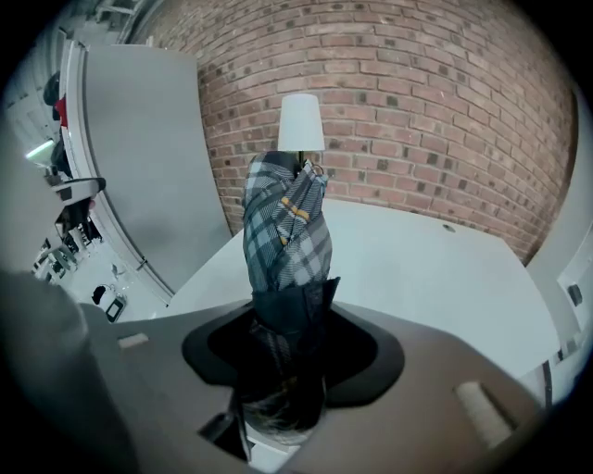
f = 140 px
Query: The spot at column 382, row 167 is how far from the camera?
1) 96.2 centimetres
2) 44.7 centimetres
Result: 2
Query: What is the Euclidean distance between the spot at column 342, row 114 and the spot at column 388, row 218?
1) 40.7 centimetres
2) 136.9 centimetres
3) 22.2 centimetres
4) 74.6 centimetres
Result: 1
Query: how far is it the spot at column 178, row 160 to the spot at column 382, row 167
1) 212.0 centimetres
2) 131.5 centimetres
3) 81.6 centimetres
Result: 3
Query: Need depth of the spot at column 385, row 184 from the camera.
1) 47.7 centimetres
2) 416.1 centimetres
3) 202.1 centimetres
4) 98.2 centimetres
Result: 1
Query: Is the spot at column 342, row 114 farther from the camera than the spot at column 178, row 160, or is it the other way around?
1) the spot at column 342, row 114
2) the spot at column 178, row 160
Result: 2
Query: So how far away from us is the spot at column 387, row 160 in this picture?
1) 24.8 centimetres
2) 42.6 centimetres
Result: 2
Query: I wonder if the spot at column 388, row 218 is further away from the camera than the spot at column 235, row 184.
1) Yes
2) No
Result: 2
